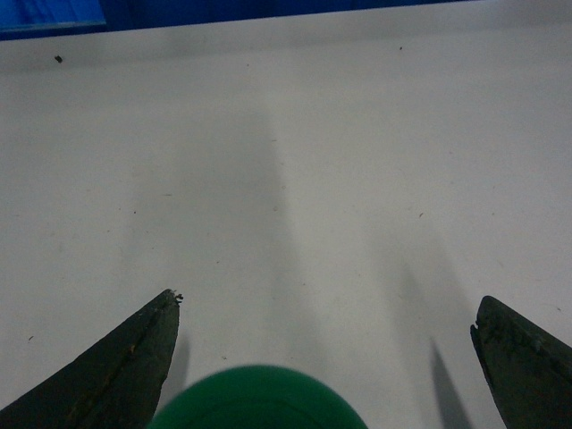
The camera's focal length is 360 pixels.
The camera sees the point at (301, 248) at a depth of 0.149 m.
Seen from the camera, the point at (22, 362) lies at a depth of 0.125 m.
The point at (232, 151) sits 0.177 m from the camera.
